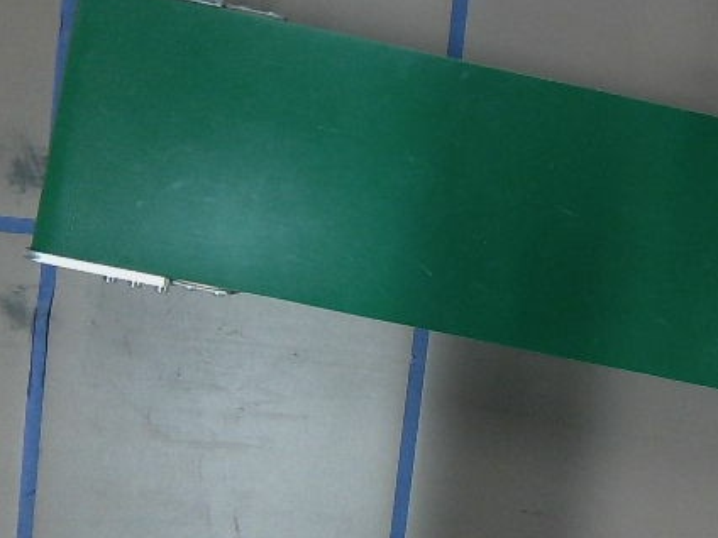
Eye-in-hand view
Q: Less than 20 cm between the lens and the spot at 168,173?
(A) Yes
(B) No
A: B
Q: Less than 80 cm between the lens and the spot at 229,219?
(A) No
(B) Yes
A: B
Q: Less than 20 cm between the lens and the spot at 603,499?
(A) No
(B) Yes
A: A
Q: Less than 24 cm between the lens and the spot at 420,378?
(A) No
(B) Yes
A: A
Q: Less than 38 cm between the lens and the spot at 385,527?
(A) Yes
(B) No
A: B
